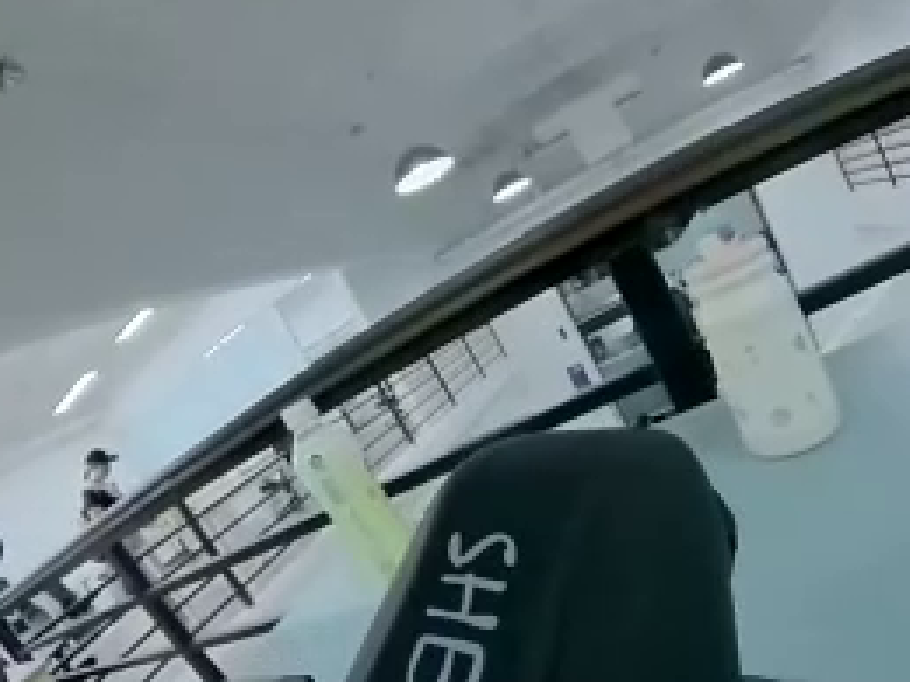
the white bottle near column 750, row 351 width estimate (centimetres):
7.7
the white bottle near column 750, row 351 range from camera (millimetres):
373
